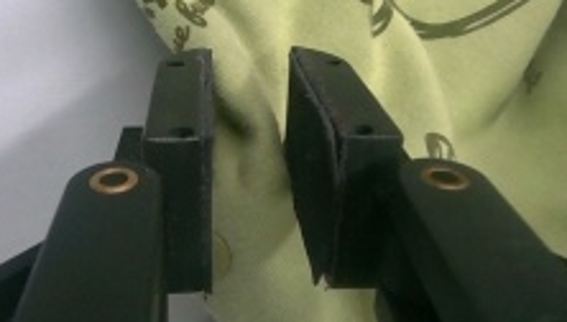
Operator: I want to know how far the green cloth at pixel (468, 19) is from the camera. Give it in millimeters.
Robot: The depth is 162 mm.
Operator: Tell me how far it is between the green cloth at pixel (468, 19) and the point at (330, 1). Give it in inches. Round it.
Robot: Around 2 in, point to point.
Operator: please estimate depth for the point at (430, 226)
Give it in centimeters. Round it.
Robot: The camera is 7 cm from the point at (430, 226).
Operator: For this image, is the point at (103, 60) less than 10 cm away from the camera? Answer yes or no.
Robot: no
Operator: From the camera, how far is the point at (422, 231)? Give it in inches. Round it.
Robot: The depth is 3 in.
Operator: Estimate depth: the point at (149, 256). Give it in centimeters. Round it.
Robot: About 6 cm from the camera.
